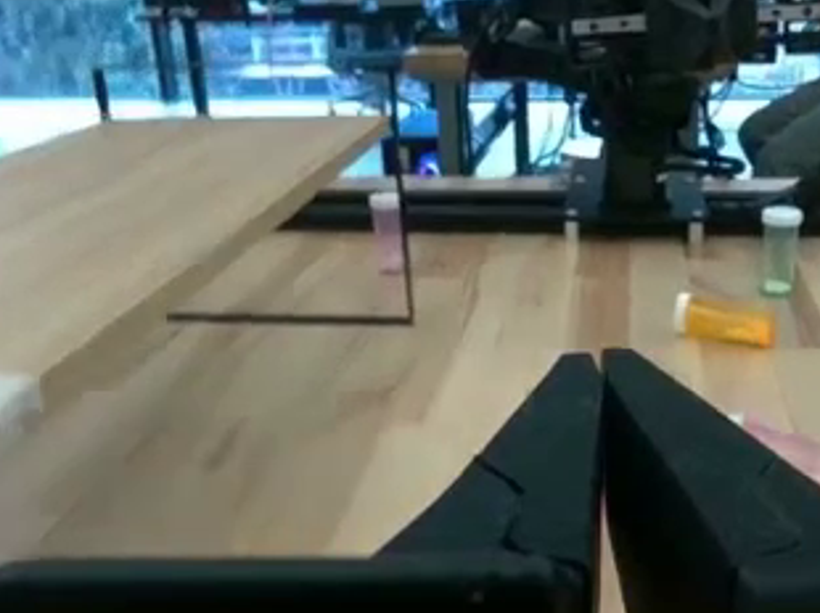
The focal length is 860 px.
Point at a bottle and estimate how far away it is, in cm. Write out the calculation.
Location: (712, 321)
Edges: (676, 313), (773, 328)
Apparent span = √((773 − 676)² + (328 − 313)²) = 98 px
Actual span ≈ 6.2 cm
Distance = focal length × actual span ÷ apparent span = 860 × 6.2 ÷ 98 = 54.4 cm
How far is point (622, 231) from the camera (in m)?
0.754
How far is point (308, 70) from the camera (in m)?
4.218
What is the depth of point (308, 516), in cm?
39.7
